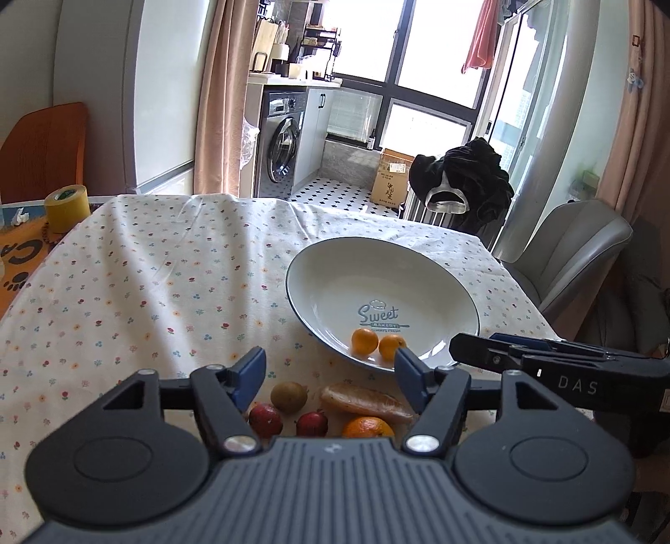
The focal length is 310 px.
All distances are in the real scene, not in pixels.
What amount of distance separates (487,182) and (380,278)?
992 mm

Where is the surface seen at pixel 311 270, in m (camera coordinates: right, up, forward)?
(-0.022, 0.010, 0.343)

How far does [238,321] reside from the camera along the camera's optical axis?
0.958 ft

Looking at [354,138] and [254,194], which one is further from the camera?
[354,138]

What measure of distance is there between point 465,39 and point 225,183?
234.8 cm

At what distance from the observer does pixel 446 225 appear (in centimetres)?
130.6

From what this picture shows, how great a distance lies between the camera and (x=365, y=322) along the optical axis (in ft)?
1.063

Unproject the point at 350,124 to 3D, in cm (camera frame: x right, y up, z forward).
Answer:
(17.9, 145.4, 267.3)

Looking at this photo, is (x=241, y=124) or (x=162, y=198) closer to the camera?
(x=162, y=198)

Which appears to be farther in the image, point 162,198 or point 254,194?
point 254,194

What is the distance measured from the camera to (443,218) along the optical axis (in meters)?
1.281

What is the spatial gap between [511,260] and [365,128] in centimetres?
199.3

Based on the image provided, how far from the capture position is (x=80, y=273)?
0.287 meters

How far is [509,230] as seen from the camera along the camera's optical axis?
4.068ft

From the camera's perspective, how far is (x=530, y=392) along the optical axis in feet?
0.244

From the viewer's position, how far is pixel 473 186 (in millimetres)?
1113

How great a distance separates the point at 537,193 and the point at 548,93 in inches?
21.85

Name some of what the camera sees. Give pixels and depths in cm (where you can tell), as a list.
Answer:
- yellow tape roll [66,206]
- flowered cloth [146,285]: 28.7 cm
- brown kiwi [288,396]: 22.2 cm
- grey chair [565,250]: 94.9 cm
- washing machine [284,146]: 185.0 cm
